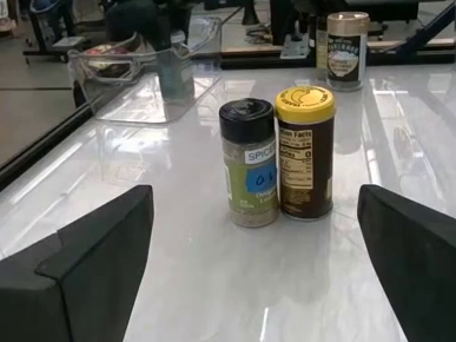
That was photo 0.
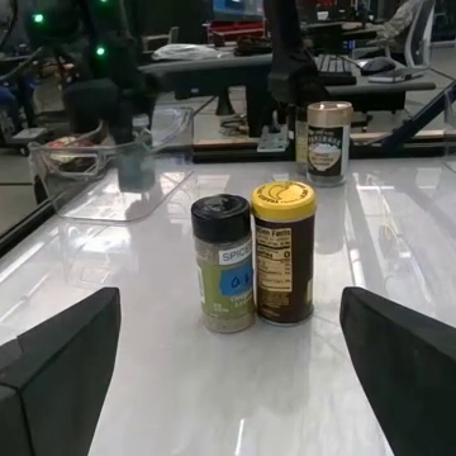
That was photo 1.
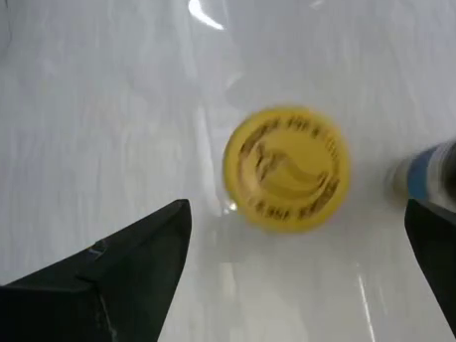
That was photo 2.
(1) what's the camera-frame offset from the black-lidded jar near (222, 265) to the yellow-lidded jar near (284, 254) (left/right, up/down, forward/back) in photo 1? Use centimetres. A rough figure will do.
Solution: right by 5 cm, then up by 1 cm, then forward by 0 cm
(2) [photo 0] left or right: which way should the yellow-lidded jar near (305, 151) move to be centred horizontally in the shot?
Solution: left
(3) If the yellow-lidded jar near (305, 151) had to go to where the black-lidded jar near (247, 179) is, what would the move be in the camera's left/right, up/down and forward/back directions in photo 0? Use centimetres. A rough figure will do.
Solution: left by 5 cm, then down by 2 cm, then forward by 1 cm
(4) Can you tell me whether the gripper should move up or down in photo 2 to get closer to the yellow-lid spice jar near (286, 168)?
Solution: up
